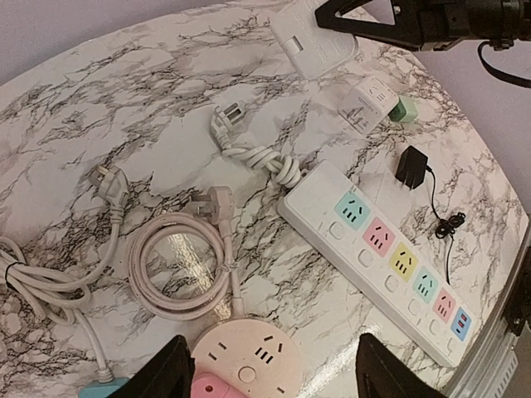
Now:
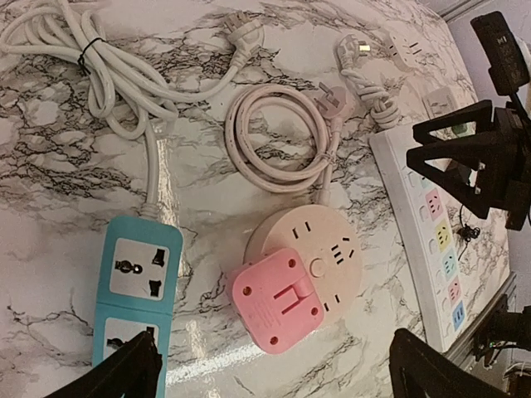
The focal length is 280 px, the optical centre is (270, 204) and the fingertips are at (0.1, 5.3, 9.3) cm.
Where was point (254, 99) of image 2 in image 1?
[141, 248]
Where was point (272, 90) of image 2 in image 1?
[152, 229]
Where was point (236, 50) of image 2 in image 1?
[110, 205]
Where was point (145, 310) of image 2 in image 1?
out of view
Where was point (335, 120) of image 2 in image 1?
[221, 225]
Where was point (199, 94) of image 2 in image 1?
[99, 266]
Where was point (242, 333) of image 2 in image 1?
out of view
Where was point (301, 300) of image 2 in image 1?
out of view
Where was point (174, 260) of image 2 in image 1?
out of view
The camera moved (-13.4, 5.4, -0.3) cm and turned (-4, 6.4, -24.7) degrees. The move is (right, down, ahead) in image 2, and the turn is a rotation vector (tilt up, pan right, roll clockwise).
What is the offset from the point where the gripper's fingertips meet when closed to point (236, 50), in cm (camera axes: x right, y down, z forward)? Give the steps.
In image 1: (110, 205)
Lens distortion: too large to triangulate
Estimated depth ≈ 22.6 cm
Right of the camera ≈ -3.1 cm
Down from the camera ≈ -14.0 cm
Offset = (right, down, depth) - fingertips = (-3.1, -14.0, 22.6) - (0.1, 5.3, 9.3) = (-3.2, -19.3, 13.3) cm
Between the fingers? no
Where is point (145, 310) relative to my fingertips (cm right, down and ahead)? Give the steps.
In image 1: out of view, so can't triangulate
Estimated depth ≈ 15.1 cm
Right of the camera ≈ -7.6 cm
Down from the camera ≈ 6.4 cm
Offset = (right, down, depth) - fingertips = (-7.6, 6.4, 15.1) - (0.1, 5.3, 9.3) = (-7.7, 1.1, 5.8) cm
Between the fingers? no
